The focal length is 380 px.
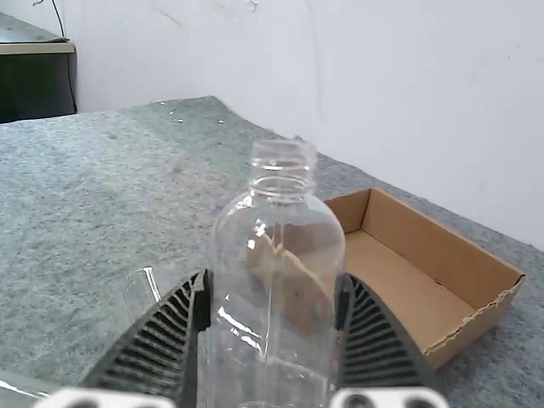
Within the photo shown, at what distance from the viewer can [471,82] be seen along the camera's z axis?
0.435 m

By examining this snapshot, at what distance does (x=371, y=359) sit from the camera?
0.300 ft

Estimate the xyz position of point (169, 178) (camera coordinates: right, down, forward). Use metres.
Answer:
(-0.136, -0.033, 0.473)

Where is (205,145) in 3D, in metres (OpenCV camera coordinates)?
(-0.111, -0.088, 0.569)

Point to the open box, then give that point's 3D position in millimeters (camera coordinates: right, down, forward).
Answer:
[407,288], at (118, 77, 355)

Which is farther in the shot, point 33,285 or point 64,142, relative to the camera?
point 64,142

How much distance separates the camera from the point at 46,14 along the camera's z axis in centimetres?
119.3

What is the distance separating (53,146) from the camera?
50.8 cm

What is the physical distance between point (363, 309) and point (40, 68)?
1.462 meters

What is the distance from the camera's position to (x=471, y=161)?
46.2cm

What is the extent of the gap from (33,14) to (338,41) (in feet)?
3.994

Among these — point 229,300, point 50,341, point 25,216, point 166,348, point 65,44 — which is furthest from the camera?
point 65,44

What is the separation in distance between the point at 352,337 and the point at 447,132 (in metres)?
0.432

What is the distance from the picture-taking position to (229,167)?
518mm

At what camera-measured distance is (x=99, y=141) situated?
21.17 inches

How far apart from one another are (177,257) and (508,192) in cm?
37.3

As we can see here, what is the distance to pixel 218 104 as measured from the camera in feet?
2.439

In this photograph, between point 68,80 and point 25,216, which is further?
point 68,80
